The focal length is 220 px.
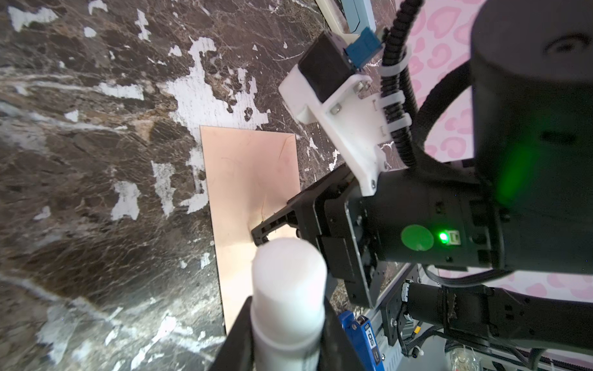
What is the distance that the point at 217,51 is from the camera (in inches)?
7.49

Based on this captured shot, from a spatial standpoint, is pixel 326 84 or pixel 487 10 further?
pixel 326 84

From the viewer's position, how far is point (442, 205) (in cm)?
11.1

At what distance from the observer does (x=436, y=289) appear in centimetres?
39.7

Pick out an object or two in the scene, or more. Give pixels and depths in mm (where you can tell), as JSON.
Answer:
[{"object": "envelope", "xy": [252, 178], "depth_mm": 203}, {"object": "white glue stick", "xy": [289, 285]}]

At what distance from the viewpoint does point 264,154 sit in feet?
0.71

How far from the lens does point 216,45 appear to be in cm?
19.0

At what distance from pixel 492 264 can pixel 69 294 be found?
21.6 cm

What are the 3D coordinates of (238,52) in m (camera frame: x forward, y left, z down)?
(0.207, 0.057, -0.120)

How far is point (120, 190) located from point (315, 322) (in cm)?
13.8

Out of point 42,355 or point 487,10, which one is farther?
point 42,355

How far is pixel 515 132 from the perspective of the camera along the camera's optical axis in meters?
0.07

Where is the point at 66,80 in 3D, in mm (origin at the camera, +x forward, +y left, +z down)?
(116, 132, -57)

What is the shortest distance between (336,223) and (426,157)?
62mm

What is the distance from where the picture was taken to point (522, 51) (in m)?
0.06

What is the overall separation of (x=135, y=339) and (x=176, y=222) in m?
0.07

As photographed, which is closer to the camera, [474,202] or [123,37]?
[474,202]

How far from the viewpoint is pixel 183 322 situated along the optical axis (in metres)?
0.15
